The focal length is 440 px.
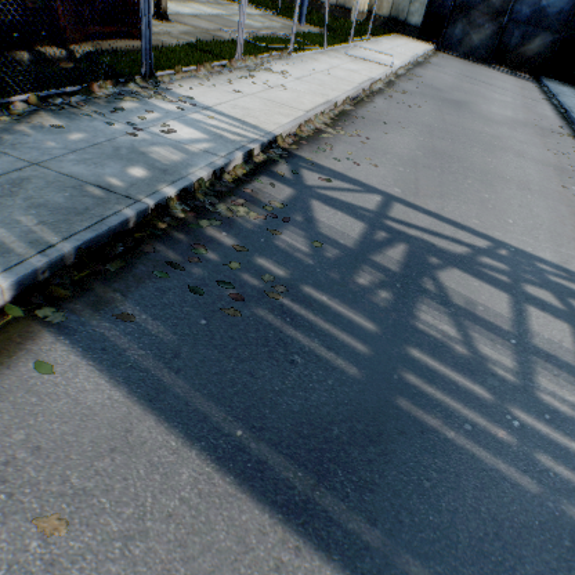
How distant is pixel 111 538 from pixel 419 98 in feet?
50.2

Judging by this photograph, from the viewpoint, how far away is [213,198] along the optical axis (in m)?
6.04

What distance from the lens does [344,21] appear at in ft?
91.2

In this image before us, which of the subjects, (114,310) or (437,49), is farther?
(437,49)

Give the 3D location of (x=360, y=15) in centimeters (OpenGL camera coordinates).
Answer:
(524, 1908, -3083)

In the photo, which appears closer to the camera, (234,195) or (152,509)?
(152,509)

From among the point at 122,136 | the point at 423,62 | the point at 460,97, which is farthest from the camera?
the point at 423,62

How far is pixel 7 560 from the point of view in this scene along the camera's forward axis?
2417 mm

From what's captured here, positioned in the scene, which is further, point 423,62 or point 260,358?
point 423,62

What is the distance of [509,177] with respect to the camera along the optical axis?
30.5 feet

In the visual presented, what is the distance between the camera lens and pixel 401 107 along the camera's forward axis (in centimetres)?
1294

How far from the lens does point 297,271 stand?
495 cm

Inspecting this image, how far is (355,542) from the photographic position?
2.66 m

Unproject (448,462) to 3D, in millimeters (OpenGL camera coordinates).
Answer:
(1223, -1316, -3198)

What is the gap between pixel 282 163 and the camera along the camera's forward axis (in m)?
7.50

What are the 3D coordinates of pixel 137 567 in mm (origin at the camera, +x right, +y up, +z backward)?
(-778, -1485, -2446)

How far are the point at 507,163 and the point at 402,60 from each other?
12724mm

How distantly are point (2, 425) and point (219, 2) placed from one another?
25921 millimetres

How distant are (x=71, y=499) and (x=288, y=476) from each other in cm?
127

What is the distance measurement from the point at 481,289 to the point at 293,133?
5278mm

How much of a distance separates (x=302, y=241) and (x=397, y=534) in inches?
140

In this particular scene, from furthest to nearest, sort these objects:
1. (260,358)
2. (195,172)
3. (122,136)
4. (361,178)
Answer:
(361,178), (122,136), (195,172), (260,358)

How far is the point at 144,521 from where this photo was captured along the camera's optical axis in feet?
8.64
